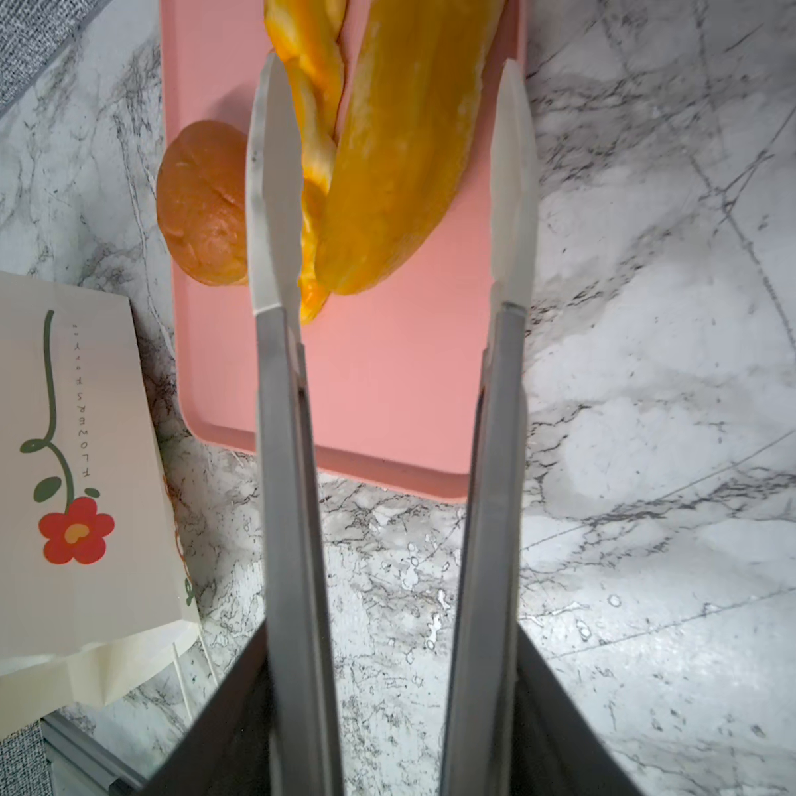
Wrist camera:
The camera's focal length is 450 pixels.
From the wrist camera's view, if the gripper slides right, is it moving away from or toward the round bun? away from
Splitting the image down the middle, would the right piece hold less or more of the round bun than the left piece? less
